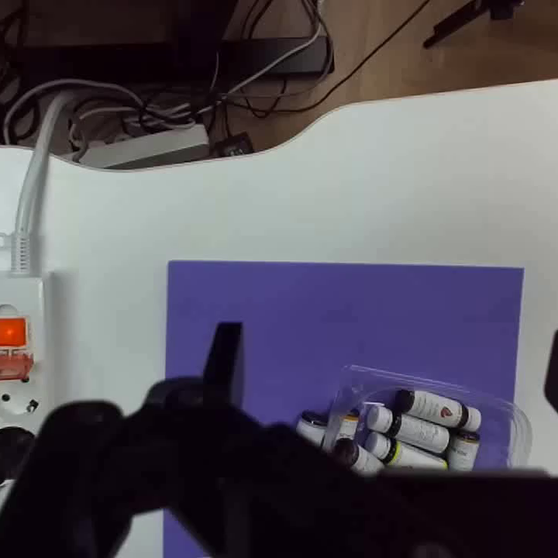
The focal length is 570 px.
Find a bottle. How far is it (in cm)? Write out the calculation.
Location: (401, 427)
Endpoints: (367, 416), (448, 442)
Size in the image = √((448 − 367)² + (442 − 416)²) = 85 px
Real size ≈ 7.8 cm
Distance from the camera = focal length × real size ÷ size in the image = 570 × 7.8 ÷ 85 = 52.3 cm
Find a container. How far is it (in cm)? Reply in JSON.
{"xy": [370, 386], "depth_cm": 50.8}
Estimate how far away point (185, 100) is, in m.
1.249
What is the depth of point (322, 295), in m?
0.487
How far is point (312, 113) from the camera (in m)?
1.344
